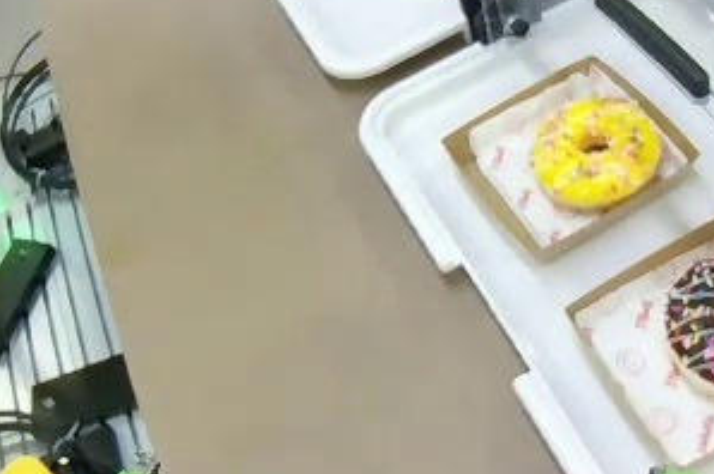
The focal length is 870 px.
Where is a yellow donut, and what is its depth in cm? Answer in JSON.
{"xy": [597, 147], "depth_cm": 62.0}
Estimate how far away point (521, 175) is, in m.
0.637
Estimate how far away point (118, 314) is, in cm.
67.8
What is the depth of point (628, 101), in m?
0.609
